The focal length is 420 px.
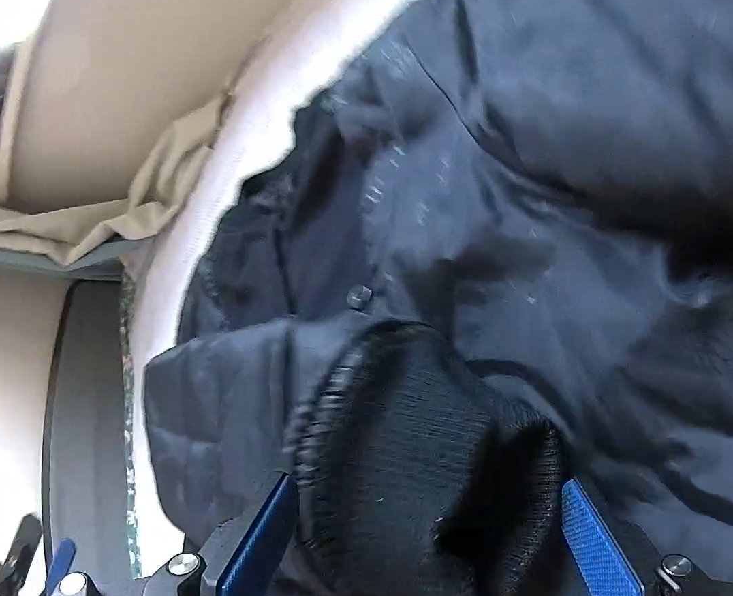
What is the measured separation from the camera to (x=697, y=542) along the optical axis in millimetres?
57

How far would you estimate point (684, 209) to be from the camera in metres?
0.071

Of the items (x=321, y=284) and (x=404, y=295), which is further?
(x=321, y=284)

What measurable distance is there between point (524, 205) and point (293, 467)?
0.105 metres

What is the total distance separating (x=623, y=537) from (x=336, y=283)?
0.196 m

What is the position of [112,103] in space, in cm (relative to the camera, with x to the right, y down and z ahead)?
(-57.6, -45.5, 74.5)

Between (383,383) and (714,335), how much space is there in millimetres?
82

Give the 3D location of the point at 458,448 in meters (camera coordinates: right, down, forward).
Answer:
(0.022, 0.036, 0.096)

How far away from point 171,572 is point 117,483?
1040 millimetres

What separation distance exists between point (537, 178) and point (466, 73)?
77mm

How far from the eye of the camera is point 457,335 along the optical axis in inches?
5.78

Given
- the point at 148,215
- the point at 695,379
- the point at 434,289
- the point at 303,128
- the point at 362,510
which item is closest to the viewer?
the point at 695,379

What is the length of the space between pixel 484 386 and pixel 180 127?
0.866m

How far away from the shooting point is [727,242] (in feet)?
0.220

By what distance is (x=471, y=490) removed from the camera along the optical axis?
0.093 metres

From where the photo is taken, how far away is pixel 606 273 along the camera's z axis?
0.100 metres

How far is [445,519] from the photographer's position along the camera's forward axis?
90mm

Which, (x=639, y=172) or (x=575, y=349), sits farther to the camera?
(x=575, y=349)

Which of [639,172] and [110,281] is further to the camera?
[110,281]

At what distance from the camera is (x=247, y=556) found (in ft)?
0.229

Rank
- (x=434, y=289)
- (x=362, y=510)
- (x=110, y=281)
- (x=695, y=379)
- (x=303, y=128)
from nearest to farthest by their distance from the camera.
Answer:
(x=695, y=379) → (x=362, y=510) → (x=434, y=289) → (x=303, y=128) → (x=110, y=281)

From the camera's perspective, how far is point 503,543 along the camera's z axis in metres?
0.091

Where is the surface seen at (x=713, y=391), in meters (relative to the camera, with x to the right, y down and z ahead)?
(0.073, 0.017, 0.065)
